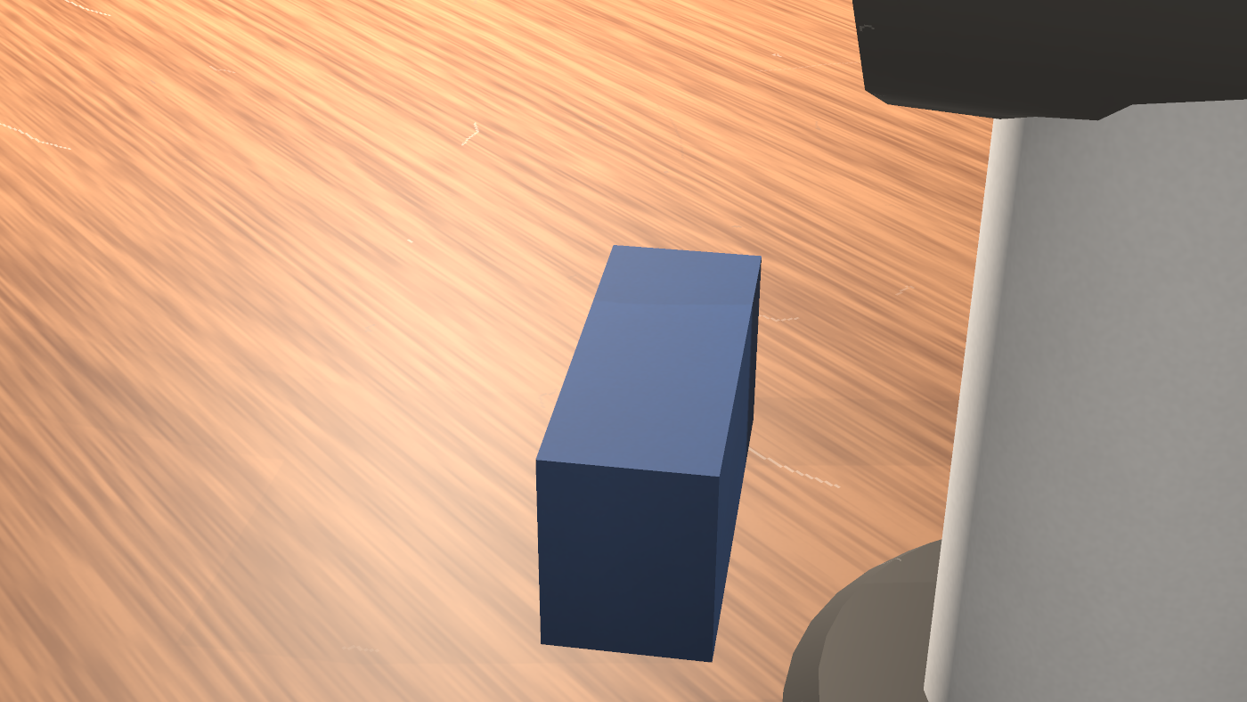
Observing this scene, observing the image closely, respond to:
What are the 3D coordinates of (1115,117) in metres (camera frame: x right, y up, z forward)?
(0.042, 0.020, 0.143)

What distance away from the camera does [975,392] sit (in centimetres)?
17.2

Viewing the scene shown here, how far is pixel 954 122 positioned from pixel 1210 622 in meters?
0.29

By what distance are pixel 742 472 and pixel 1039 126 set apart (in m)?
0.15

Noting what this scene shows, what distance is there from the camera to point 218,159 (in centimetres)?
41.5

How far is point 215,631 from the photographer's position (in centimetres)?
26.1

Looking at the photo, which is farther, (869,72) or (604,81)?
(604,81)

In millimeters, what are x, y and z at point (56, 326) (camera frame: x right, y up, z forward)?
(-116, 5, 343)

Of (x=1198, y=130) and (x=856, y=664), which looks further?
(x=856, y=664)

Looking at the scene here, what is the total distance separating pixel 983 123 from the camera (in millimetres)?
436

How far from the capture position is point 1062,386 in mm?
157

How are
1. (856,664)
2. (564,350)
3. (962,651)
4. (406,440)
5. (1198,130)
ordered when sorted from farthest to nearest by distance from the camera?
(564,350) > (406,440) > (856,664) > (962,651) > (1198,130)

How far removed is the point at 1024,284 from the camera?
15.8cm

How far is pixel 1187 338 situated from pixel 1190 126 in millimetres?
19

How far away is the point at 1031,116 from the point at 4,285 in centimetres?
26.7

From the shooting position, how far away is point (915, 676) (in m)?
0.20

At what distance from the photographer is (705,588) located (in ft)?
0.81

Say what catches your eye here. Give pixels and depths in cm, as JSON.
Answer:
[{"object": "block", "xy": [649, 455], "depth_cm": 24.2}]
